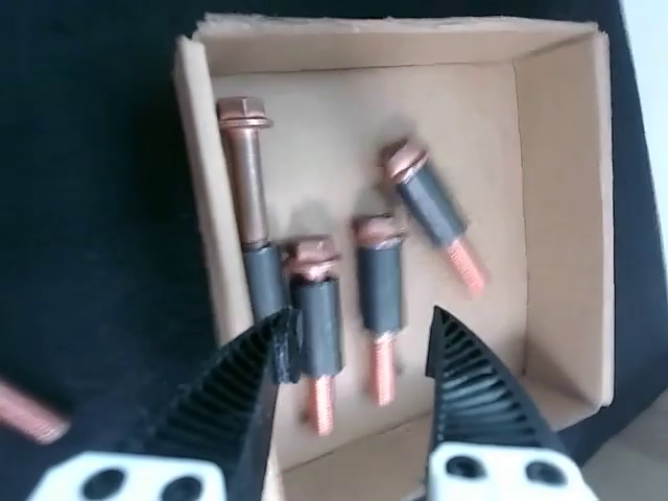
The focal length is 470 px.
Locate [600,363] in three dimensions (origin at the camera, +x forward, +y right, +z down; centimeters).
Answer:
(20.5, 11.0, 4.9)

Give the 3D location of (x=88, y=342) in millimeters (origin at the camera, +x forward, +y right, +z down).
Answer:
(157, -86, 31)

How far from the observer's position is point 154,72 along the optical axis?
155mm

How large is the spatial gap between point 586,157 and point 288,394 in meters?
0.155

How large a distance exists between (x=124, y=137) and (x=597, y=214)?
0.600 ft

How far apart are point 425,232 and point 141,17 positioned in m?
0.129

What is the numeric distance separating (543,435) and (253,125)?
0.121m

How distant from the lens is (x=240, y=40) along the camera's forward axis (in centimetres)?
13.1

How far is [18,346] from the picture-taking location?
0.149 meters

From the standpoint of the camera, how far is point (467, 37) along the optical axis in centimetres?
16.4

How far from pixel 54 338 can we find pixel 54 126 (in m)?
0.067

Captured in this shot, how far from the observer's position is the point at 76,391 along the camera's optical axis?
6.20 inches

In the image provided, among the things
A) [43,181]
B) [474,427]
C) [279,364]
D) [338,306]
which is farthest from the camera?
[338,306]

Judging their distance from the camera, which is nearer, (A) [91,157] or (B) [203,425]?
(B) [203,425]

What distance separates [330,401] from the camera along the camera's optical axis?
18.6 cm

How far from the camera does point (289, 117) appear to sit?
0.569ft

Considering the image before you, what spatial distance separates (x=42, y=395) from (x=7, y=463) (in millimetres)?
25

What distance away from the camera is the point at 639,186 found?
26.4 cm

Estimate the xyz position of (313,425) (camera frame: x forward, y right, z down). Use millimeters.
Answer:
(190, -13, 70)

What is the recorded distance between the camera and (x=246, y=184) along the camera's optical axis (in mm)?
157

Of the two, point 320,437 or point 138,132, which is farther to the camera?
point 320,437

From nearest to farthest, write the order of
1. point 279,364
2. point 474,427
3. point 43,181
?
point 474,427 < point 279,364 < point 43,181
